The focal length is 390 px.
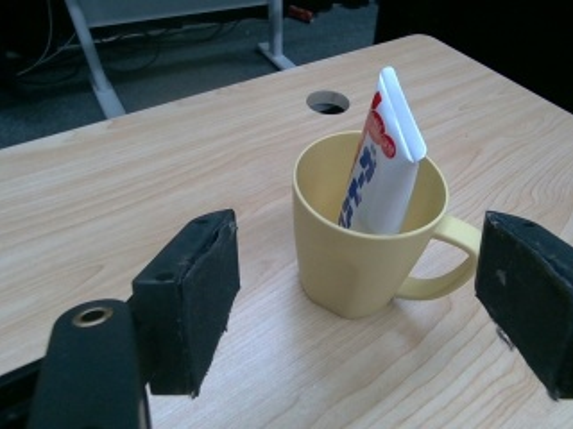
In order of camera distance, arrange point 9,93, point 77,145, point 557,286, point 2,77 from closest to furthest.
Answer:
1. point 557,286
2. point 77,145
3. point 2,77
4. point 9,93

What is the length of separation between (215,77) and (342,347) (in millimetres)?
1611

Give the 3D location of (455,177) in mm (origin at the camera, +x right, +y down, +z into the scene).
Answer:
(164, -36, 363)

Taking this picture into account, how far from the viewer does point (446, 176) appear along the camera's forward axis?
0.364 metres

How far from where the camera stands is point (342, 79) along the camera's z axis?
1.562 ft

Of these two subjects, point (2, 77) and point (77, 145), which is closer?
point (77, 145)

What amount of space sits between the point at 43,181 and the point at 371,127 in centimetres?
30.0

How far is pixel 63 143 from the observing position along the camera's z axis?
1.252 feet

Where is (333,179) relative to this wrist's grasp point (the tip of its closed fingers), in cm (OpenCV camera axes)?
(1.3, -3.1, 14.7)

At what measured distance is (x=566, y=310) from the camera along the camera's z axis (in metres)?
0.064

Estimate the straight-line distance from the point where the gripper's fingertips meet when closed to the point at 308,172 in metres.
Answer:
0.133

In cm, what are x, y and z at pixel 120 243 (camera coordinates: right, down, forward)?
(-12.5, 2.2, 30.6)

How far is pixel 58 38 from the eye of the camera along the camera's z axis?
1.631m

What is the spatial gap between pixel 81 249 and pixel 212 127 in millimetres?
172

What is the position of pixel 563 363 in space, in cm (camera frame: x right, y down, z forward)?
(5.0, 2.7, 6.6)

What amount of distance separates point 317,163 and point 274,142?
0.157 metres

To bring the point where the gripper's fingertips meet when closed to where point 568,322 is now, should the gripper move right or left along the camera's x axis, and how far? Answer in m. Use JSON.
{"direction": "right", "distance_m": 0.030}

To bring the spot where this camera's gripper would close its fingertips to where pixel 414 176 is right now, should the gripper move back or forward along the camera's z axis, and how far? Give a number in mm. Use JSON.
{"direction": "forward", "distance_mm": 39}

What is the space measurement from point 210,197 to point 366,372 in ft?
0.622

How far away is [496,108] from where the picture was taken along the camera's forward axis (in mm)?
445

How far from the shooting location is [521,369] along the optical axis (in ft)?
0.792

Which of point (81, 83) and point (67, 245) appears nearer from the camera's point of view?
point (67, 245)

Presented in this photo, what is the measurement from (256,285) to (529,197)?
10.46 inches

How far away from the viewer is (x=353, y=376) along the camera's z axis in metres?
0.241

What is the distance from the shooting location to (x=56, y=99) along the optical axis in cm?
153.8

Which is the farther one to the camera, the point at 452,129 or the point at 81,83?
the point at 81,83

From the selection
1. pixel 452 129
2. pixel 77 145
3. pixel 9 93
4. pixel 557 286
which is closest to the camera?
pixel 557 286
